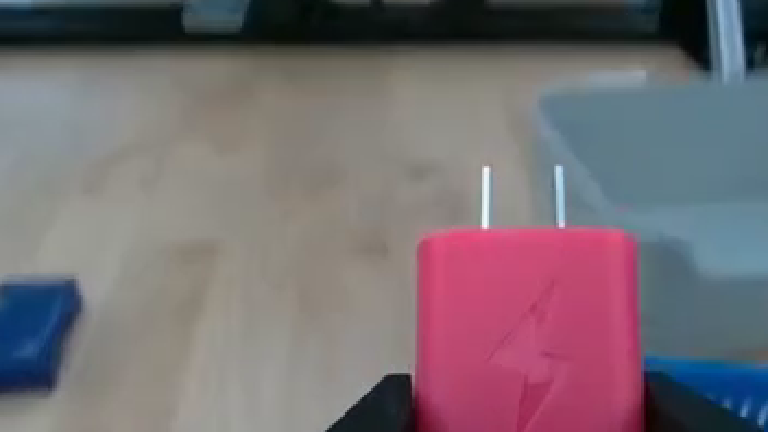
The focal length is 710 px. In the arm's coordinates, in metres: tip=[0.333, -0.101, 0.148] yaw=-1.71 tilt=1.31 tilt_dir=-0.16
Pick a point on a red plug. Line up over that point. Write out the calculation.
Red plug: pixel (529, 354)
Spot straight below the gripper: (520, 399)
Gap right in the image ≈ 0.000 m
Gap up in the image ≈ -0.006 m (as if seen from straight overhead; perspective puts the point's pixel above the landing spot)
Image right, in the arm's axes = (cos(yaw), sin(yaw)) = (cos(-1.71), sin(-1.71)) = (-0.139, -0.990)
Image up, in the arm's axes = (-sin(yaw), cos(yaw)) = (0.990, -0.139)
Move = gap right × image right + gap up × image up = 0.000 × (-0.139, -0.990) + (-0.006) × (0.990, -0.139) = (-0.006, 0.001) m
Target = tip + move = (0.333, -0.101) + (-0.006, 0.001) = (0.327, -0.100) m
Distance to move = √((-0.006)² + 0.001²) = 0.006 m
Lined up before moving (within 0.02 m)? 0.006 < 0.02, so yes
